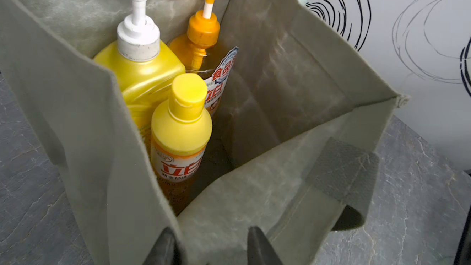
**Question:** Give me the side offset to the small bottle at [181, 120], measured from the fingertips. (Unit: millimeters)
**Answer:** left: 24

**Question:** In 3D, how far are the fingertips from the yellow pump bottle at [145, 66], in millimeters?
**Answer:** 148

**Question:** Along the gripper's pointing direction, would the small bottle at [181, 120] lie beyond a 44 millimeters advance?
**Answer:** yes

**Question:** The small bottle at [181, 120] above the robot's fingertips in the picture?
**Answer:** yes

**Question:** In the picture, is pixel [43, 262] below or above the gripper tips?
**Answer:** below

